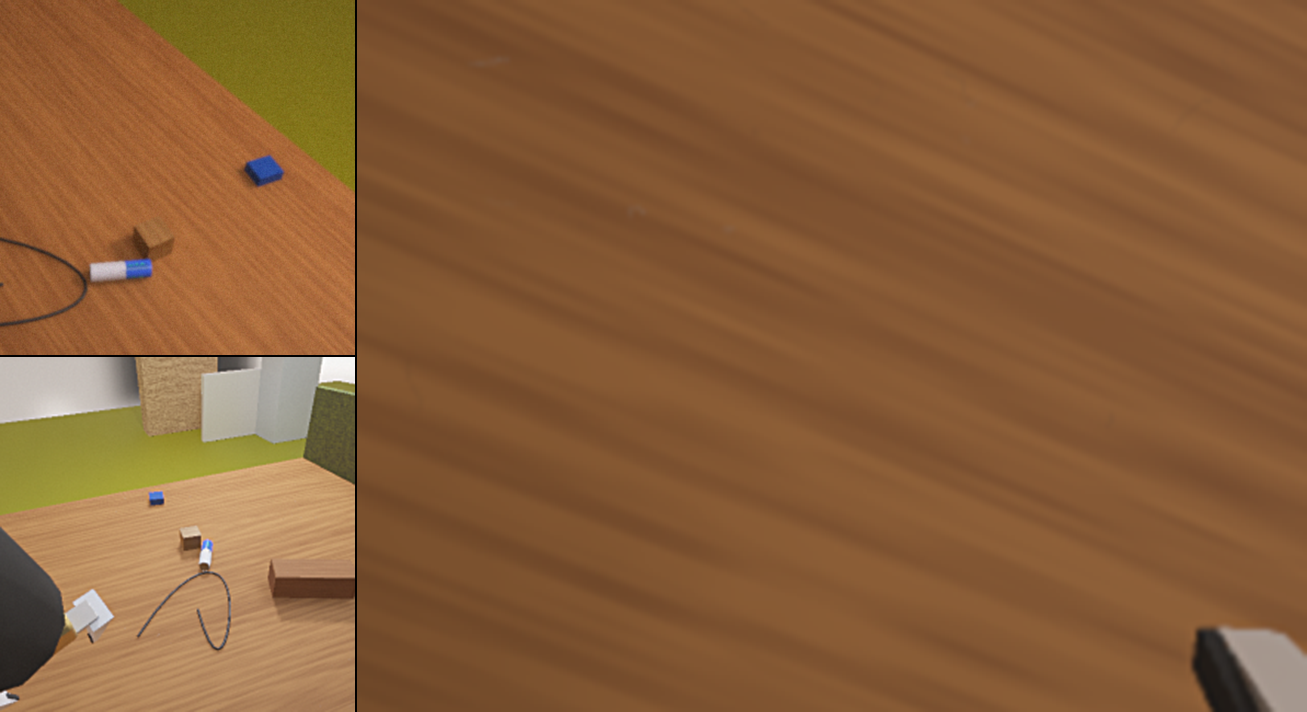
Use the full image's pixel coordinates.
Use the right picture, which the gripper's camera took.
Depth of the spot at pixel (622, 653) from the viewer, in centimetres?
About 17.4 centimetres.
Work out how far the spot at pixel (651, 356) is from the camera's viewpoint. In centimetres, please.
About 17.7 centimetres.
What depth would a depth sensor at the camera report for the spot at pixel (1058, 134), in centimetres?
About 18.8 centimetres.
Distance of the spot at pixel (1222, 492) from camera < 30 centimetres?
Yes.
